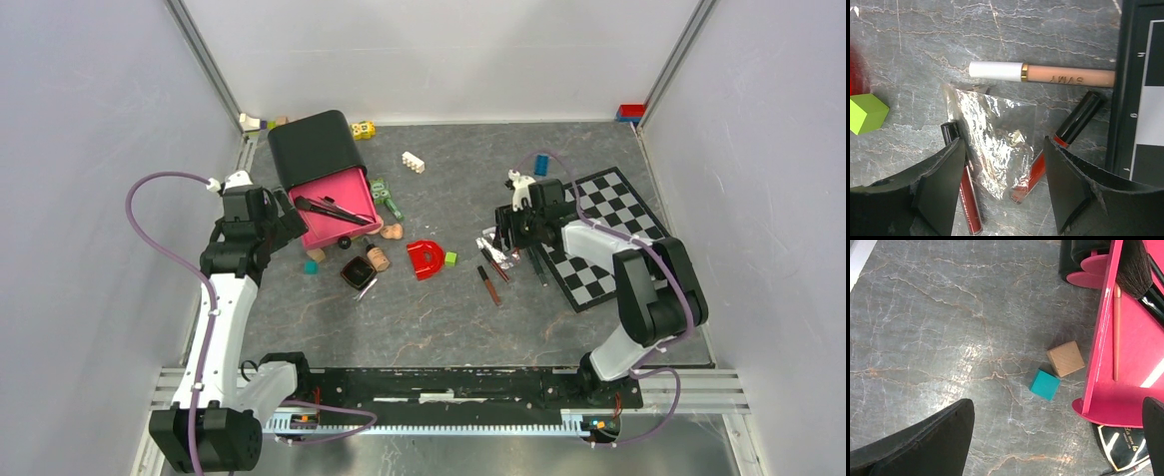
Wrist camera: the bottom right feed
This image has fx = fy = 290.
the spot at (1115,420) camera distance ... 0.20 m
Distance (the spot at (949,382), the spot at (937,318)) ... 0.07 m
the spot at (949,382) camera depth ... 0.33 m
